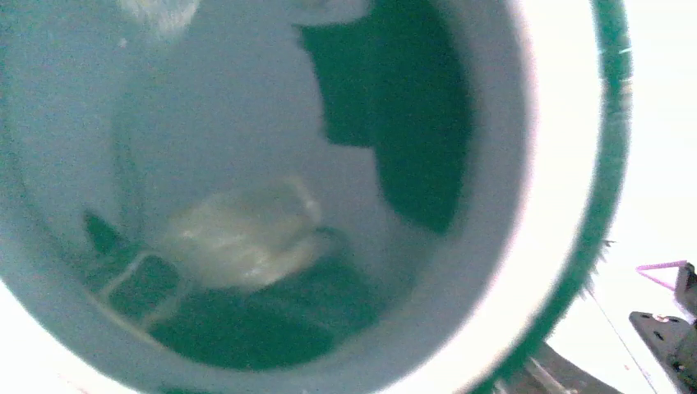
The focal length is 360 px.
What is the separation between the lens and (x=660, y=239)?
643mm

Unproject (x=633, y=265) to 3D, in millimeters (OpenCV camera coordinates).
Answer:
(474, 116, 588)

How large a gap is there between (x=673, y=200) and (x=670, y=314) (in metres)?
0.234

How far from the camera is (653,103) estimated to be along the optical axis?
566 mm

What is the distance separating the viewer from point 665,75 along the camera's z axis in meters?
0.552

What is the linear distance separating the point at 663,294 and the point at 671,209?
0.186 meters

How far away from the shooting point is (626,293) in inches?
20.75

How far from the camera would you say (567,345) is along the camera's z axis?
0.451m

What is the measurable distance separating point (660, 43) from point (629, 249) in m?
0.343

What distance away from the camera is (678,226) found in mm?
632

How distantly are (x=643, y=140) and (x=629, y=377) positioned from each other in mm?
390

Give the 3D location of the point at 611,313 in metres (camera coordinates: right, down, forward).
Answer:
(0.365, 0.164, 0.492)

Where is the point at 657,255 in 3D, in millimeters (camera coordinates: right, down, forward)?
(539, 105, 616)

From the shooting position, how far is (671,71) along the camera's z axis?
0.550m

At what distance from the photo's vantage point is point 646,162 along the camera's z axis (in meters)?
0.600

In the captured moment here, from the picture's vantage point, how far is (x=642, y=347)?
0.445 m
